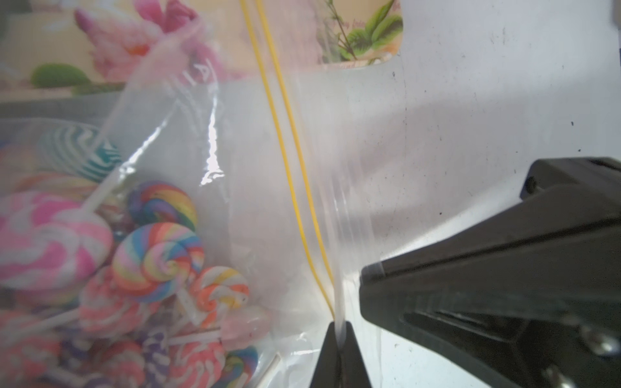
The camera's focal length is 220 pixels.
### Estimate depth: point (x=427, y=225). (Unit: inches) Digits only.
6.4

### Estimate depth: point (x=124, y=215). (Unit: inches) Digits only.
3.1

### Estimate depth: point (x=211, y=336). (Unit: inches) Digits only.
3.9

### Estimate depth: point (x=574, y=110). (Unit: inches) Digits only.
9.7

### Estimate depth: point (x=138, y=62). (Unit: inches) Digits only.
3.1

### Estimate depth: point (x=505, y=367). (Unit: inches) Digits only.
3.0

